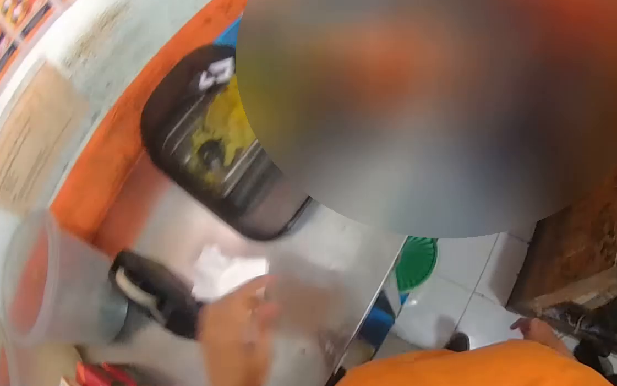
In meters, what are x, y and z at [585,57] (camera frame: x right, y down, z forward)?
(0.695, -0.377, 0.608)

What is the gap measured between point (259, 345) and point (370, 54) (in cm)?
59.2

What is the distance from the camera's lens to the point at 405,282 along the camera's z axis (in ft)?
3.108

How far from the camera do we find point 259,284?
322 mm

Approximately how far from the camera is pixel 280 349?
0.502m

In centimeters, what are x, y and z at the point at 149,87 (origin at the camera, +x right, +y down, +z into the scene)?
(-39.1, -25.3, 72.4)

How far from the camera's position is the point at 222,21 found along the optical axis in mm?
807

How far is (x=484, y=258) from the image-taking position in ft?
3.926

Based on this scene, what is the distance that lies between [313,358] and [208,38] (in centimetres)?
78.3

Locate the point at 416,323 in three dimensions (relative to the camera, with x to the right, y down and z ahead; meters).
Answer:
(0.401, 0.501, 1.175)

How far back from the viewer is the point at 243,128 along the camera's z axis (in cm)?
67.7

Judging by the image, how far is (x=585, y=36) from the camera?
0.579 meters

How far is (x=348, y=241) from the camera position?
0.557 m

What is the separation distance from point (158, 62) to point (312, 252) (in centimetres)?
57.4

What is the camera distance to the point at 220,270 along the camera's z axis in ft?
1.845
